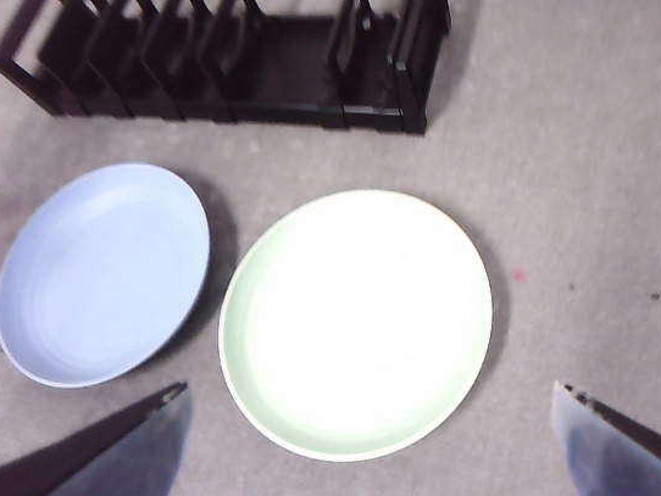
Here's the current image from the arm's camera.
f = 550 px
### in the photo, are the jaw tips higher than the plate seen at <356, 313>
No.

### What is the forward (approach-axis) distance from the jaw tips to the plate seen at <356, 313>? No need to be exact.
Roughly 27 cm.

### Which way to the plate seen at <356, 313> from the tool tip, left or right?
Confirmed: left.

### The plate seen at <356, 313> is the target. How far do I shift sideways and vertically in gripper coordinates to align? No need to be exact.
It's 2 cm to the left and 9 cm down.

